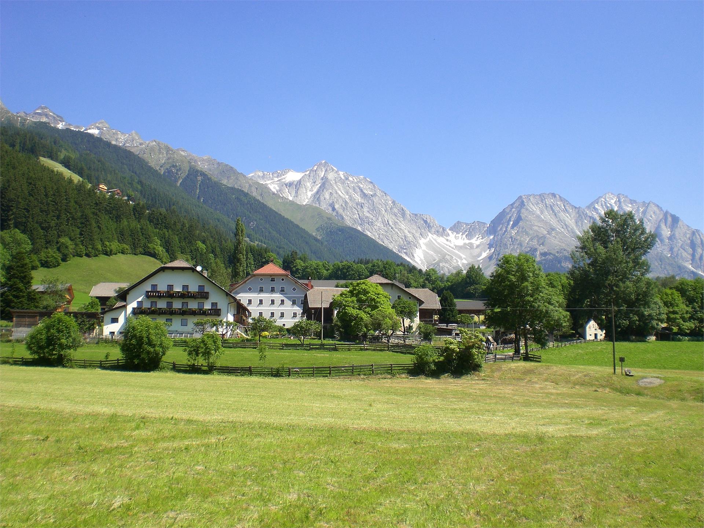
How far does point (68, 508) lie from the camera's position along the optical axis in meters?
9.59

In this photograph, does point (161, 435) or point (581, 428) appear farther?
point (581, 428)

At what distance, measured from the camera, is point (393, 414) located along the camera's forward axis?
22281 millimetres

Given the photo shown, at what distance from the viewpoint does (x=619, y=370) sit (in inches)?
1795

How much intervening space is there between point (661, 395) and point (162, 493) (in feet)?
114

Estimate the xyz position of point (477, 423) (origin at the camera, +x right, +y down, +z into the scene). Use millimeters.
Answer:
(5488, 6942, 20859)

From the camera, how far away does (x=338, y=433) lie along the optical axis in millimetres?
17094

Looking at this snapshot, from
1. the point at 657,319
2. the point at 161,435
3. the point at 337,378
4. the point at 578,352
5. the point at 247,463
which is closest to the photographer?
the point at 247,463

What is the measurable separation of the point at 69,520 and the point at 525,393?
3042cm

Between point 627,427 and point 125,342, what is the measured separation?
1439 inches

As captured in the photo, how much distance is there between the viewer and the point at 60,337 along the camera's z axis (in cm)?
4044

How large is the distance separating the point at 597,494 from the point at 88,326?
208 feet

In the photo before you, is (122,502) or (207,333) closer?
(122,502)

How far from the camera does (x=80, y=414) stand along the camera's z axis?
17781 millimetres

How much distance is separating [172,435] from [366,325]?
54.7 metres

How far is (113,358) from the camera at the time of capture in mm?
45500

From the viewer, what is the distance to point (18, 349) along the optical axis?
48344 millimetres

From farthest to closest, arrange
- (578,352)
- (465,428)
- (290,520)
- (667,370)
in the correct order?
1. (578,352)
2. (667,370)
3. (465,428)
4. (290,520)

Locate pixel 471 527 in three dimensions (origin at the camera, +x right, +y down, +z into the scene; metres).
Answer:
(2.51, 5.53, 10.06)

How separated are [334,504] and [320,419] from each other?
9517mm

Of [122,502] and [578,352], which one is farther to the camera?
[578,352]

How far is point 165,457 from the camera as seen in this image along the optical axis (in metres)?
12.9

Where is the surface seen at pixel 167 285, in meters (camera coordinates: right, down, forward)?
(-28.01, 3.20, 72.62)
